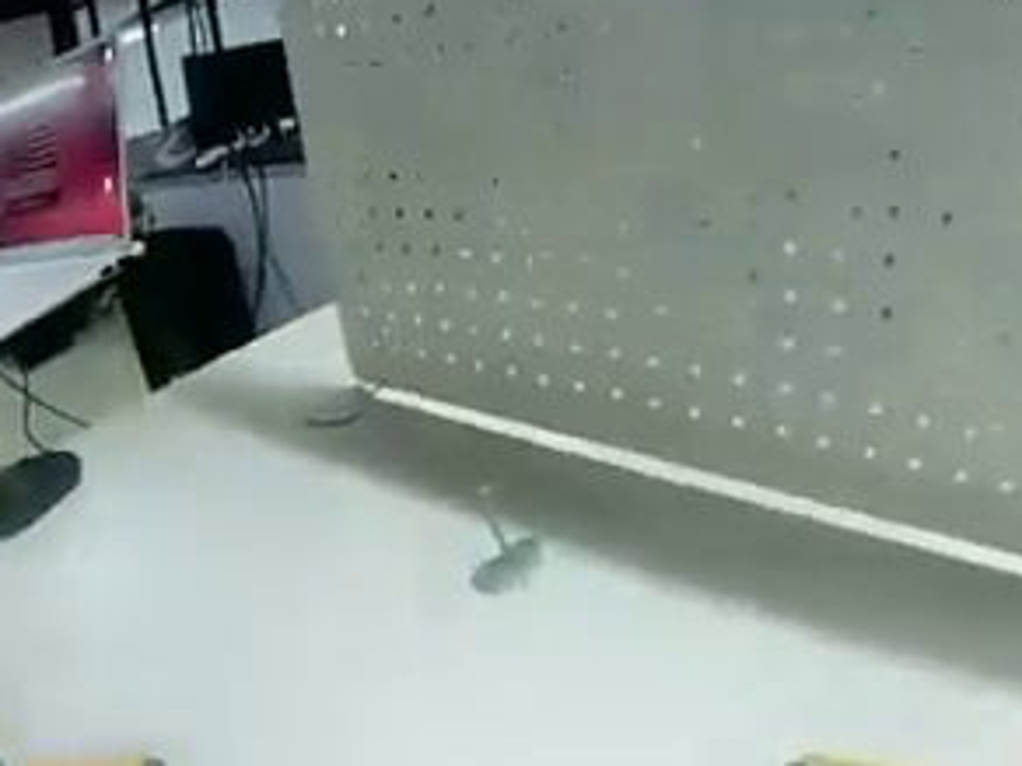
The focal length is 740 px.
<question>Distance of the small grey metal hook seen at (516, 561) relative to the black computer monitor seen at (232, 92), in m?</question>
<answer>3.023</answer>
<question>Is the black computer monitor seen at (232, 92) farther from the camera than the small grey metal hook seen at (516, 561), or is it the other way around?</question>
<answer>black computer monitor</answer>
